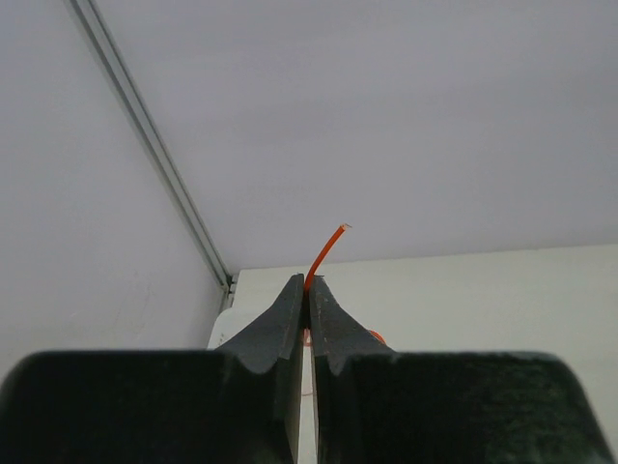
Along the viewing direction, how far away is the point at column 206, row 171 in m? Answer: 0.730
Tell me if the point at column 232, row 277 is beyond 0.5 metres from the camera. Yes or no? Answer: yes
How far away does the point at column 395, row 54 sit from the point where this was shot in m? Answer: 0.561
